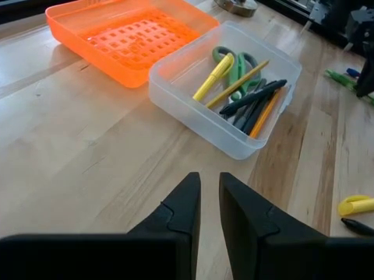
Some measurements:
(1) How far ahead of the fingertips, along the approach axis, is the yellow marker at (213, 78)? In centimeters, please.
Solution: 22 cm.
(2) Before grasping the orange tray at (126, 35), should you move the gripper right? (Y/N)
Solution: N.
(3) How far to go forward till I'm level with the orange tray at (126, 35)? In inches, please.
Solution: 10 in.
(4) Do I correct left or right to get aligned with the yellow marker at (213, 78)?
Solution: Right.
